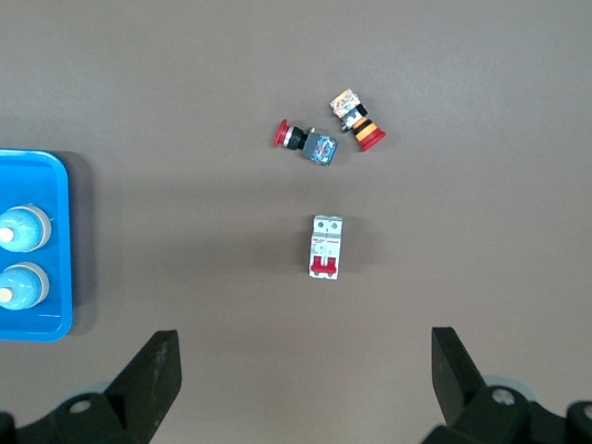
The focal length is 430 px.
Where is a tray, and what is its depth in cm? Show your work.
Position in the image: (16, 178)
Opposite edges: (25, 150), (25, 340)
Span in pixels = 340 - 150 = 190 px
Actual span ~ 26.2 cm
Distance from the camera = focal length * actual span / span in pixels = 430 * 26.2 / 190 = 59.3 cm
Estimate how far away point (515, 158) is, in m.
0.566
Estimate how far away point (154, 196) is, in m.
0.584
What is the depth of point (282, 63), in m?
0.559
